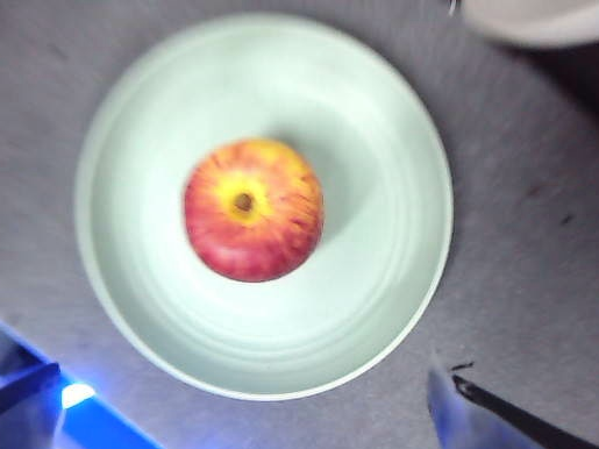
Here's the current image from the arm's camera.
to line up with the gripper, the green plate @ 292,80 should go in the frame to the left.
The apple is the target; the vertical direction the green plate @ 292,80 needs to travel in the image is down.
